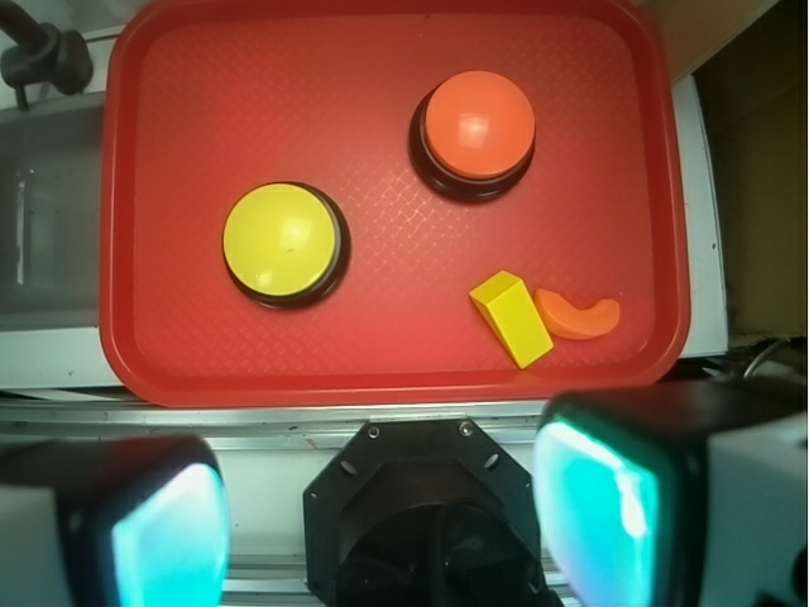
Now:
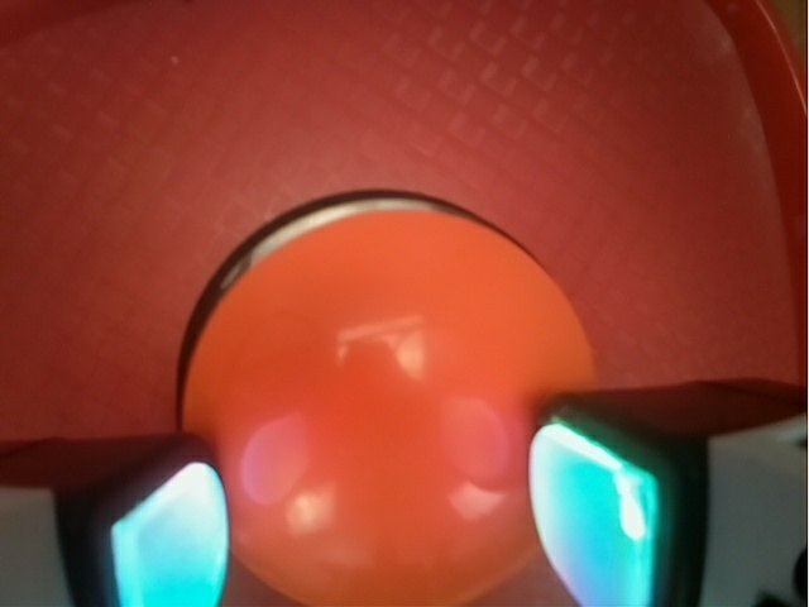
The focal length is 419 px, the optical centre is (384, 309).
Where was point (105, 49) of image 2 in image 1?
[411, 33]
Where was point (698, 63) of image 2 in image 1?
[619, 72]
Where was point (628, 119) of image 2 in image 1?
[584, 87]
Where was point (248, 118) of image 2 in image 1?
[452, 63]
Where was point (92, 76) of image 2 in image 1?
[406, 40]
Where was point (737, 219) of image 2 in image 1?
[627, 130]
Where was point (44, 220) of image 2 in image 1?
[383, 79]
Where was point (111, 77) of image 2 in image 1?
[412, 42]
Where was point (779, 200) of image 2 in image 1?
[648, 125]
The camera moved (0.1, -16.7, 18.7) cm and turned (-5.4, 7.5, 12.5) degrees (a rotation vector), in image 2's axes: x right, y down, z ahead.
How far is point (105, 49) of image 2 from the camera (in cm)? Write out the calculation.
Match in image 1: (411, 33)
Lens distortion: too large to triangulate
Depth ≈ 9.1 cm
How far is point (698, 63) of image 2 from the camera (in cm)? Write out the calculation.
Match in image 1: (619, 72)
Lens distortion: too large to triangulate
Depth ≈ 11.2 cm
